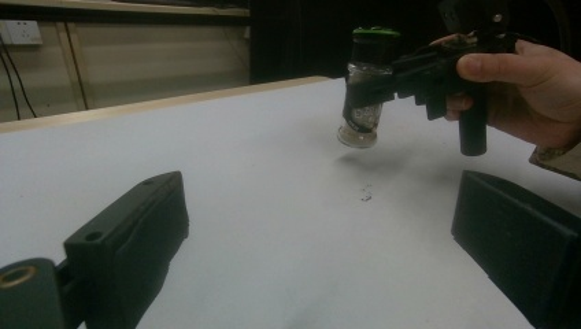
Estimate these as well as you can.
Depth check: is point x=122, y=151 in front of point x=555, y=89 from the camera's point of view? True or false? false
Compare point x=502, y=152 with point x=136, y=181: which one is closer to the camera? point x=136, y=181
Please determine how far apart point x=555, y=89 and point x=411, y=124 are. 0.235 m
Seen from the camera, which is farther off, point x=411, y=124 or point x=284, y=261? point x=411, y=124
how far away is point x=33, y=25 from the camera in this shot 1.073 m
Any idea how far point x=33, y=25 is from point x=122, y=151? 1.191 m
